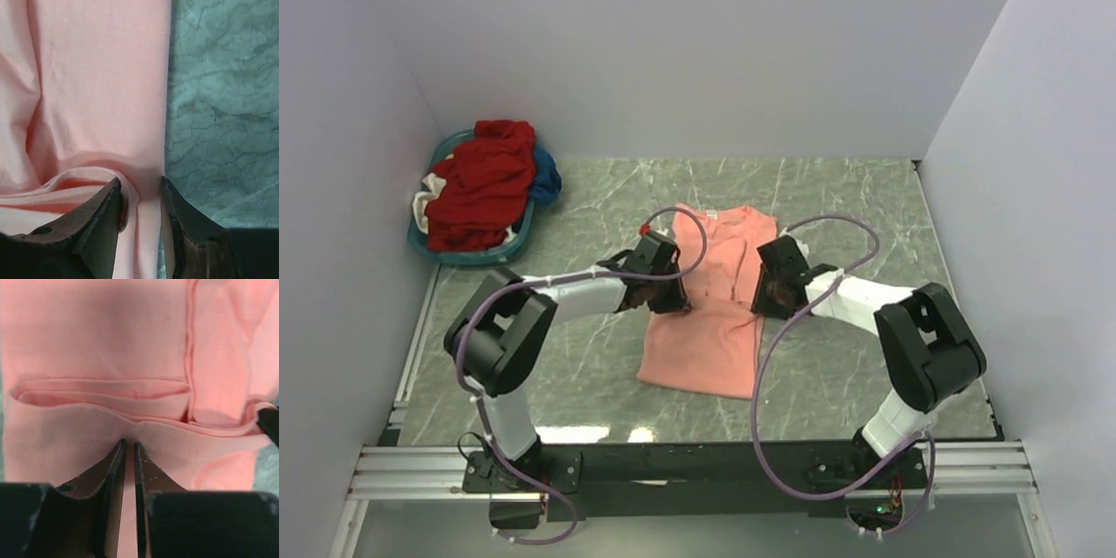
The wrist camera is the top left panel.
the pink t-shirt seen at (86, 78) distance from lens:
13.1 centimetres
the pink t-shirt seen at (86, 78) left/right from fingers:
2.8 centimetres to the left
